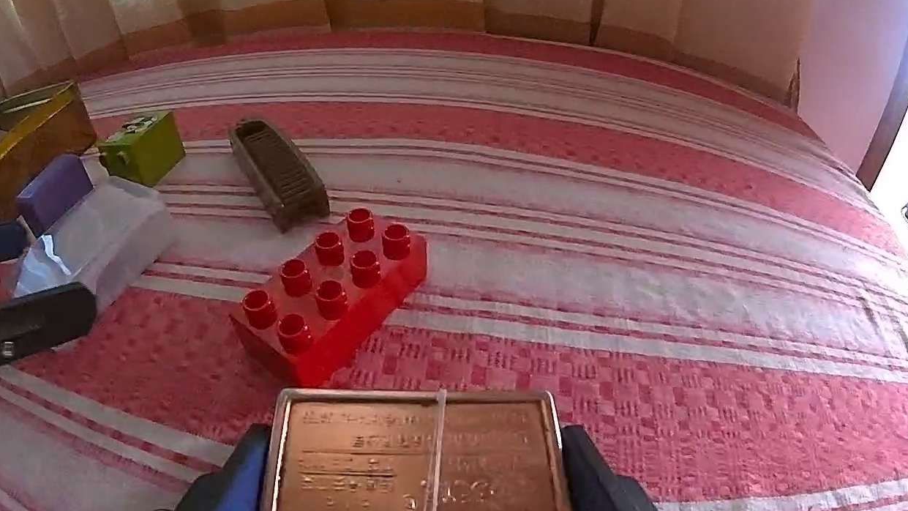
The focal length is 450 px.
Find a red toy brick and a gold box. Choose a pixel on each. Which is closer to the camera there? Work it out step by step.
Red toy brick: at (309, 318), depth ~ 13.0 cm
Gold box: at (447, 477), depth ~ 9.9 cm
Depths: 9.9 < 13.0
Closer: gold box
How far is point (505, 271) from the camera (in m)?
0.165
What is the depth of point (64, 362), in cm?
13.8
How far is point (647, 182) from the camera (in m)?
0.207
